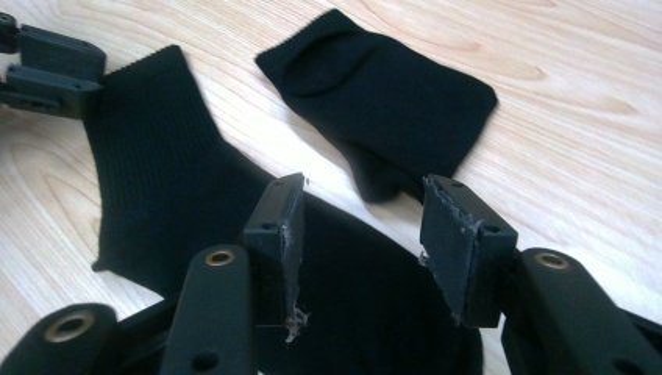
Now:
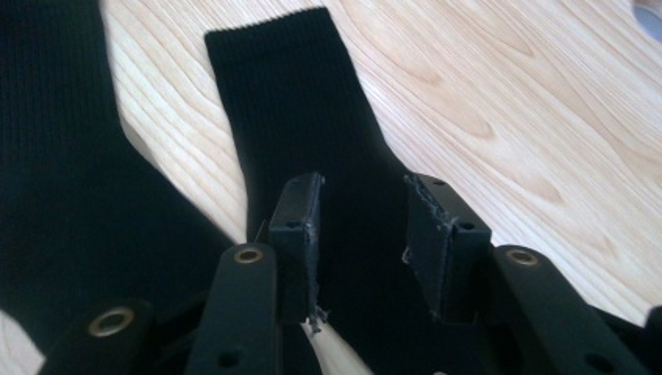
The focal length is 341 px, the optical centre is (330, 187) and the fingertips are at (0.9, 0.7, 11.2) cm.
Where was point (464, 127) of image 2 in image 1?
[515, 75]
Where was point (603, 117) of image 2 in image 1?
[647, 34]
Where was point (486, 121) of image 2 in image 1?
[534, 65]
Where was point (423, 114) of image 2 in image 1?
[475, 75]
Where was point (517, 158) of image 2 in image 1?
[575, 87]
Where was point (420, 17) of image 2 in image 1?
[443, 5]
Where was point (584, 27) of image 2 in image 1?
out of view
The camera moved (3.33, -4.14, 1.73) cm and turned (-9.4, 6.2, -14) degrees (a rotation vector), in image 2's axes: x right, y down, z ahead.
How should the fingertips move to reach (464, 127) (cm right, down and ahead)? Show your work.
Match in image 1: (515, 75)
Lens distortion: small
Corrected for the turn = (515, 75) rotated by (9.4, -6.2, 14) degrees = (507, 63)
Parallax in y = 63 - 127 = -64 px
Pixels from centre = 63 - 187 = -124 px
Depth = (focal length * move down - pixels from centre * move ahead) / parallax = (341 * (-4.14) - (-124) * 1.73) / (-64) = (-1411.74 - (-214.52)) / (-64) = -1197.22 / (-64) = 18.7 cm
Right of the camera = (x - centre x) * depth / focal length = (464 - 330) * 18.7 / 341 = 7.3 cm
Down from the camera = (y - centre y) * depth / focal length = (127 - 187) * 18.7 / 341 = -3.3 cm
From the fingertips = (right, down, depth) - fingertips = (7.3, -3.3, 18.7) - (0.9, 0.7, 11.2) = (6.4, -4.0, 7.5) cm
Between the fingers? no
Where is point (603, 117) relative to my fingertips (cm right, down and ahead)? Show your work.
Match in image 1: (647, 34)
Lens distortion: small
Corrected for the turn = (647, 34) rotated by (9.4, -6.2, 14) degrees = (635, 59)
Parallax in y = 59 - 117 = -58 px
Pixels from centre = 59 - 187 = -128 px
Depth = (focal length * move down - pixels from centre * move ahead) / parallax = (341 * (-4.14) - (-128) * 1.73) / (-58) = (-1411.74 - (-221.44)) / (-58) = -1190.3 / (-58) = 20.5 cm
Right of the camera ≈ 16.6 cm
Down from the camera ≈ -4.2 cm
From the fingertips = (right, down, depth) - fingertips = (16.6, -4.2, 20.5) - (0.9, 0.7, 11.2) = (15.7, -4.9, 9.3) cm
Between the fingers? no
